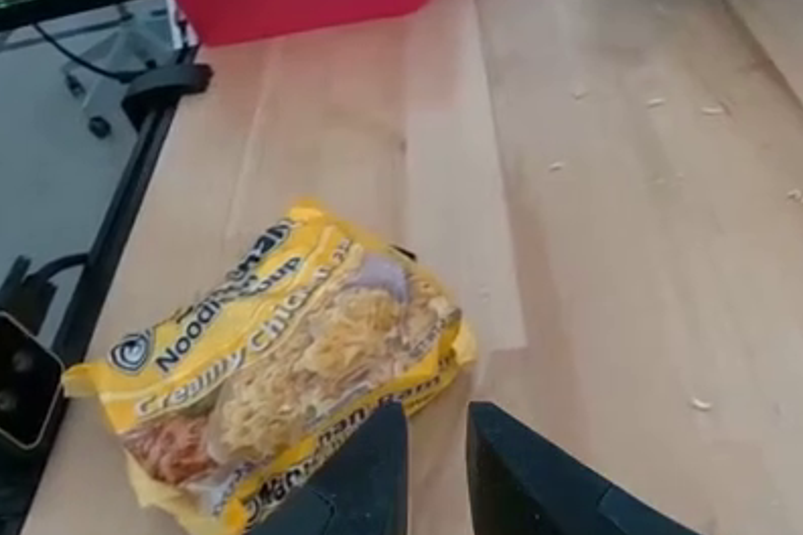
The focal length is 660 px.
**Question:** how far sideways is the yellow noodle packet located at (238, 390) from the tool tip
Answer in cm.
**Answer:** It's 5.8 cm to the left.

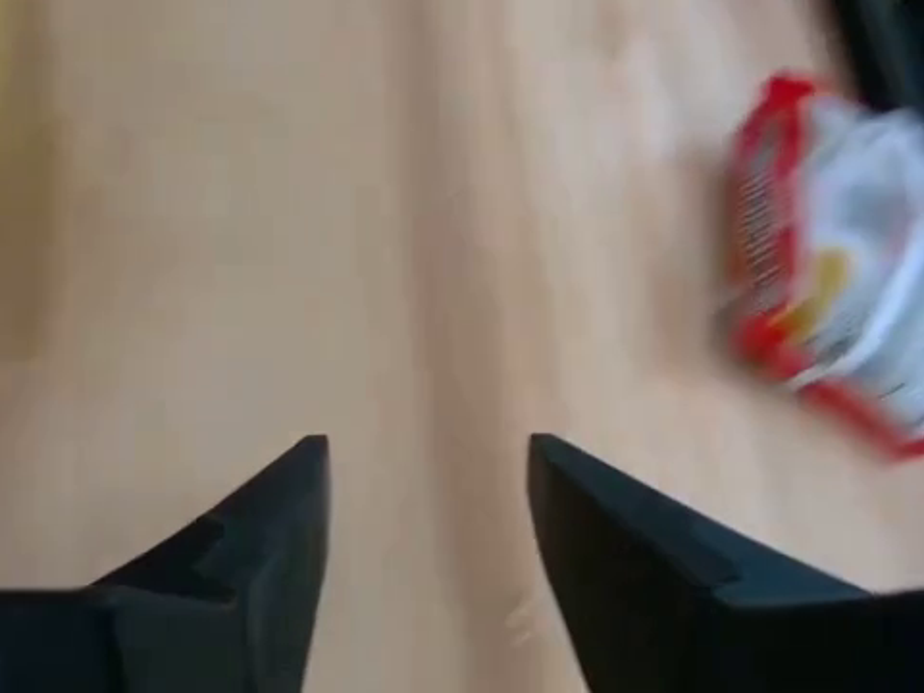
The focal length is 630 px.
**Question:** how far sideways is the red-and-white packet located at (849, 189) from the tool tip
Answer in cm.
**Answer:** It's 17.3 cm to the right.

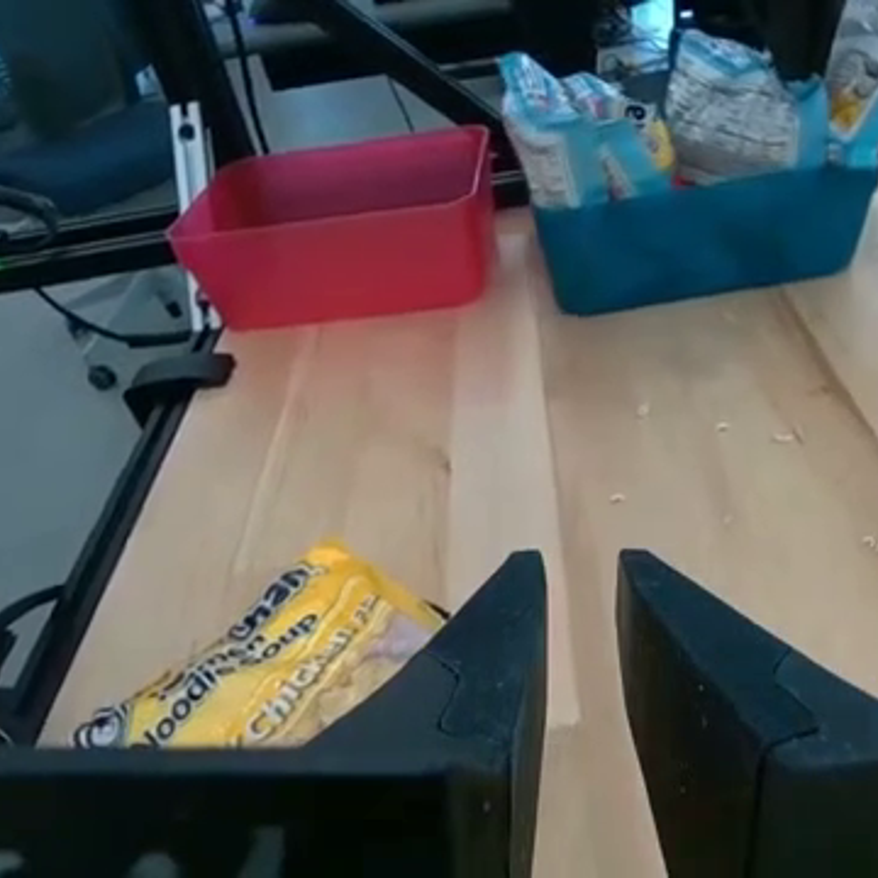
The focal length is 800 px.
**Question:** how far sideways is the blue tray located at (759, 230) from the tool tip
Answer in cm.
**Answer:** It's 12.2 cm to the right.

